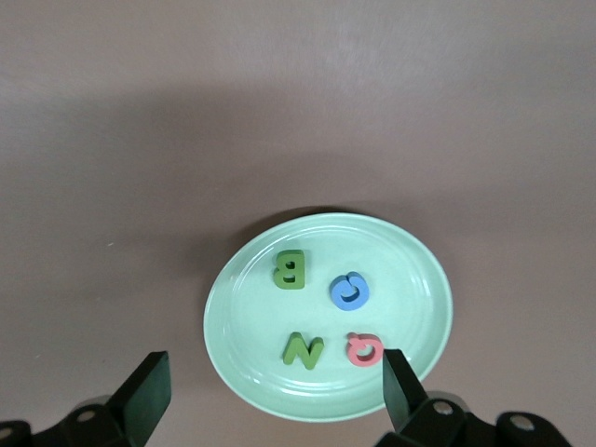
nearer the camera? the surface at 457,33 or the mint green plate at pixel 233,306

the surface at 457,33

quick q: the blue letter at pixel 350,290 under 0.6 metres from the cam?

yes

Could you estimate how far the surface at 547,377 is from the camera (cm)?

about 35.2 centimetres

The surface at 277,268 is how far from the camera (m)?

about 0.287 metres

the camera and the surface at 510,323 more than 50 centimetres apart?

no

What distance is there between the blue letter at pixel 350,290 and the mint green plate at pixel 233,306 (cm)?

about 9.6 centimetres

